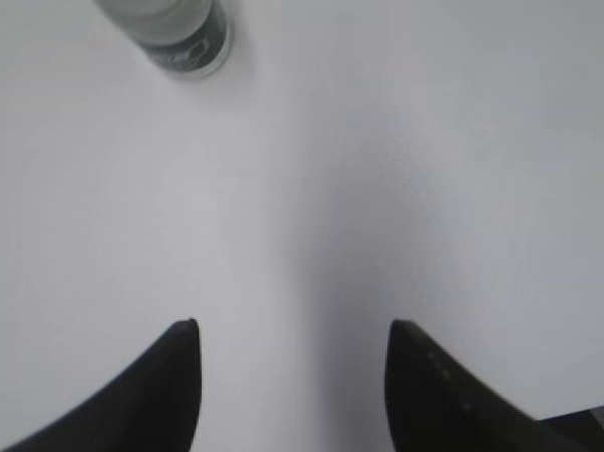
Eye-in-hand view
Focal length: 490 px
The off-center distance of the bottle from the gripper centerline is 2.2 in left.
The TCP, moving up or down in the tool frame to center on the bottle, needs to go 2.8 in up.
